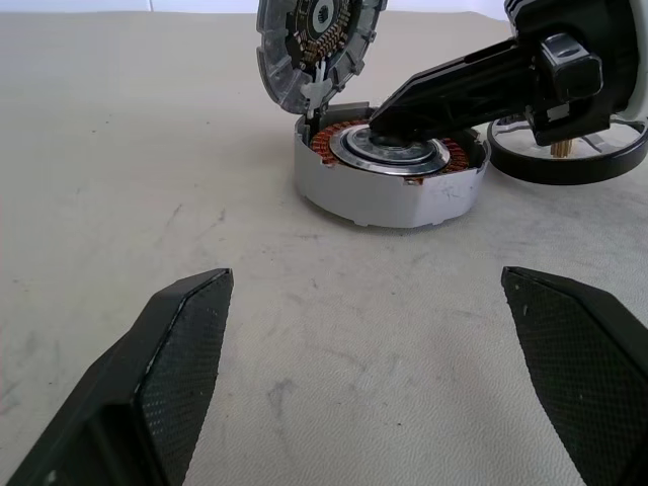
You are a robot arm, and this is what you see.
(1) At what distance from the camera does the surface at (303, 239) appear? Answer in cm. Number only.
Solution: 18
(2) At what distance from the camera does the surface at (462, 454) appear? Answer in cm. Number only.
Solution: 10
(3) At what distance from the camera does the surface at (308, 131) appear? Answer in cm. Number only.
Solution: 21
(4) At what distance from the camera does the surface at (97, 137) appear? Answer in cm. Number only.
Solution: 25
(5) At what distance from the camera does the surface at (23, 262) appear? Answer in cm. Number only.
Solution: 15
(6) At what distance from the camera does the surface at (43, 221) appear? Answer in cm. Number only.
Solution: 18
